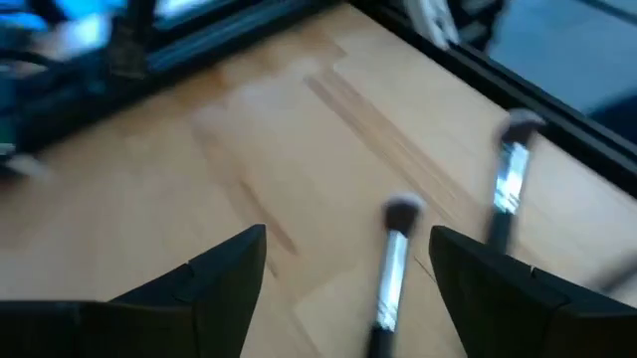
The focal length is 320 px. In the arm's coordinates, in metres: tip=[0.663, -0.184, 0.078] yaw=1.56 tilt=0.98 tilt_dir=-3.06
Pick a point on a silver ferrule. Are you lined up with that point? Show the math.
Silver ferrule: at (394, 267)
Where the gripper would land, going straight down: (361, 302)
Gap right in the picture ≈ 0.019 m
Gap up in the picture ≈ 0.016 m
Picture right, in the arm's axes = (cos(yaw), sin(yaw)) = (cos(1.56), sin(1.56)) = (0.011, 1.000)
Picture up, in the arm's axes = (-sin(yaw), cos(yaw)) = (-1.000, 0.011)
Move = gap right × picture right + gap up × picture up = 0.019 × (0.011, 1.000) + 0.016 × (-1.000, 0.011) = (-0.016, 0.019) m
New position = tip + move = (0.663, -0.184) + (-0.016, 0.019) = (0.647, -0.165) m
Length of the move = √((-0.016)² + 0.019²) = 0.025 m
Lined up (within 0.02 m)? 0.025 ≥ 0.02, so no
